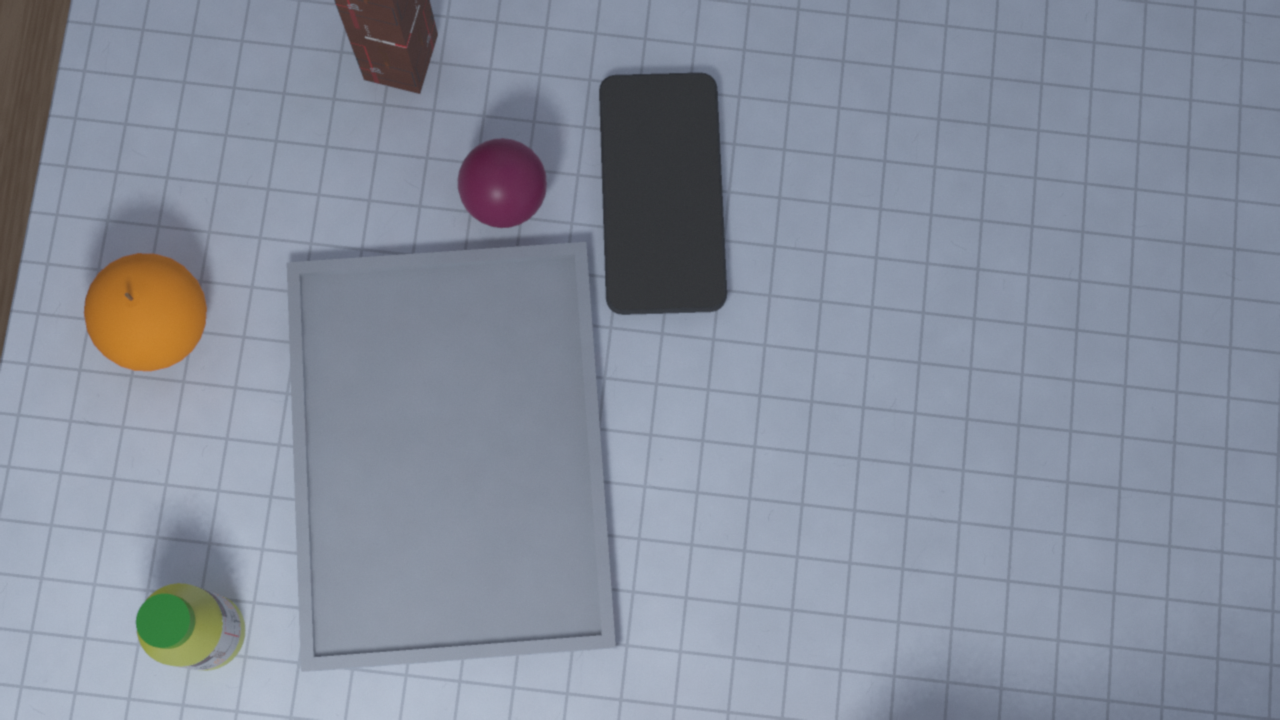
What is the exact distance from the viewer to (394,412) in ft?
3.593

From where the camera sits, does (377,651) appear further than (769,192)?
No

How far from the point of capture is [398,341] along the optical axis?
110.5 centimetres

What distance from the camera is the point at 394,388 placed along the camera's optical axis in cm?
109.8

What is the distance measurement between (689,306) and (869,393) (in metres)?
0.127

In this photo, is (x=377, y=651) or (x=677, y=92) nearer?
(x=377, y=651)

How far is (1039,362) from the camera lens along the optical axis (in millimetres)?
1112

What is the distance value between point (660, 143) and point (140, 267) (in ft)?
1.103

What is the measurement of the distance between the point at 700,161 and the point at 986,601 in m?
0.333

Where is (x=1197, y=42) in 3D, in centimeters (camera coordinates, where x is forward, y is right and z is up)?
(116.0, 37.2, 21.2)

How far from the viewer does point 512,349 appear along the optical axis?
3.625 ft

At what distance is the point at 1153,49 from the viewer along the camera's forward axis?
45.62 inches

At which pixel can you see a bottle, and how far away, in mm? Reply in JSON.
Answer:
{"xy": [190, 627], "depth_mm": 964}

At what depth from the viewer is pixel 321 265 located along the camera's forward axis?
110.6 cm

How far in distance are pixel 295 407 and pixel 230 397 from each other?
4.5 centimetres

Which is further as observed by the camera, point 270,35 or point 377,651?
point 270,35

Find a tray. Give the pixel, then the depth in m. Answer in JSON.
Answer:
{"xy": [447, 457], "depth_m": 1.090}

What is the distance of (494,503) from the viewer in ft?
3.556

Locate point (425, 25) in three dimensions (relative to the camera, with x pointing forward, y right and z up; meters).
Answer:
(1.104, -0.136, 0.213)
